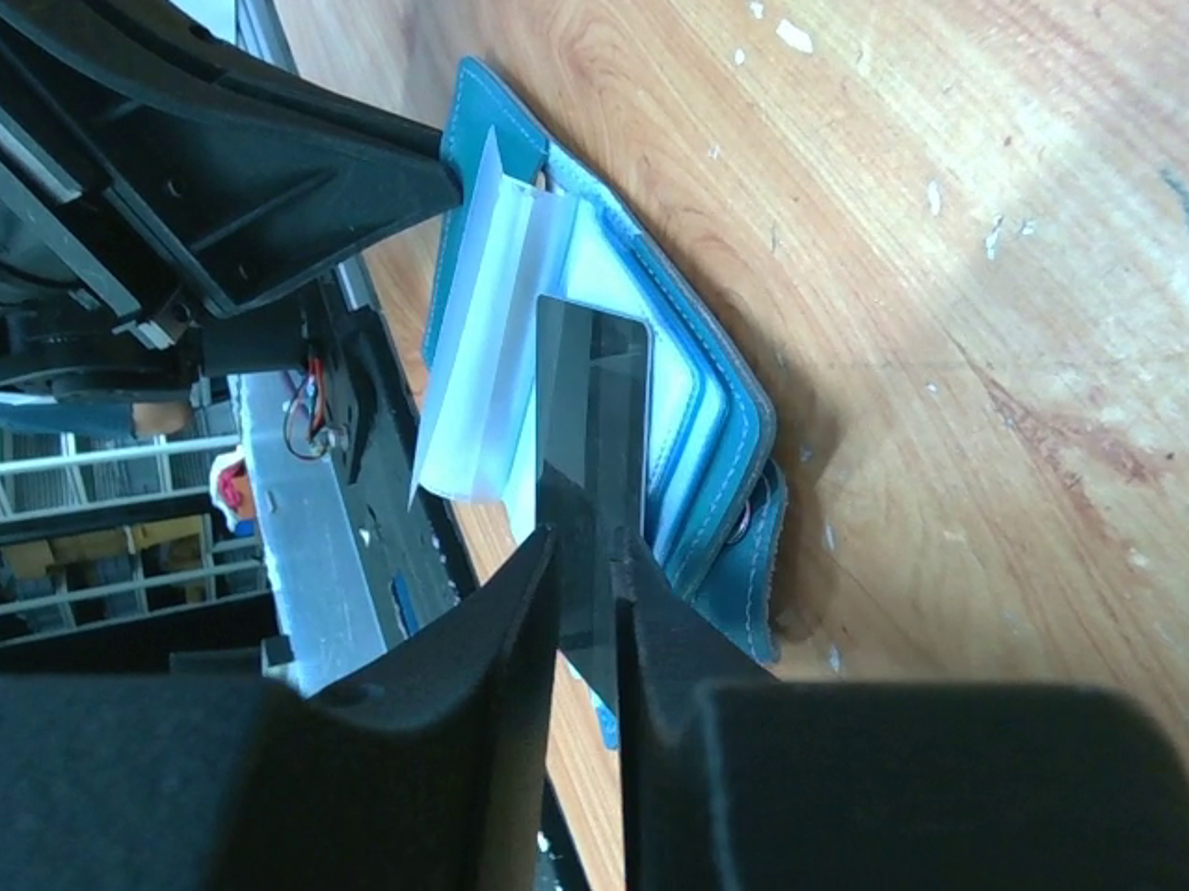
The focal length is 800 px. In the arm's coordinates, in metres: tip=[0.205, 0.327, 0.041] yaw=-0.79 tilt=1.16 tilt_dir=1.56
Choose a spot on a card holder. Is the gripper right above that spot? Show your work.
Card holder: pixel (732, 438)
Going straight down, the gripper lands at: (700, 528)
Error right in the image: about 0.025 m
Error up in the image: about 0.023 m
Image right, in the arm's axes = (cos(yaw), sin(yaw)) = (cos(-0.79), sin(-0.79)) = (0.704, -0.710)
Image up, in the arm's axes = (-sin(yaw), cos(yaw)) = (0.710, 0.704)
Move = error right * image right + error up * image up = 0.025 * (0.704, -0.710) + 0.023 * (0.710, 0.704) = (0.034, -0.002) m
Target = tip + move = (0.205, 0.327) + (0.034, -0.002) = (0.239, 0.325) m
Length of the move = sqrt(0.034^2 + (-0.002)^2) = 0.034 m
Lined up (within 0.02 m)? 0.034 >= 0.02, so no
